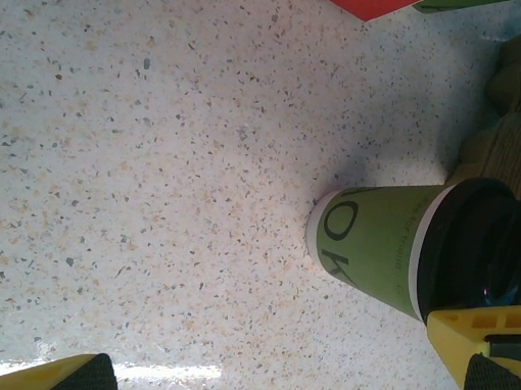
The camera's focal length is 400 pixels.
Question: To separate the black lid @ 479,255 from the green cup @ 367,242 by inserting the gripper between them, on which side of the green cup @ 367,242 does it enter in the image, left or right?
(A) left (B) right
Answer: B

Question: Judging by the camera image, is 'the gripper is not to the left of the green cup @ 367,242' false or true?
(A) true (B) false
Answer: B

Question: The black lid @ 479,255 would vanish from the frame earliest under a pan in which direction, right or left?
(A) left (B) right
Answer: A

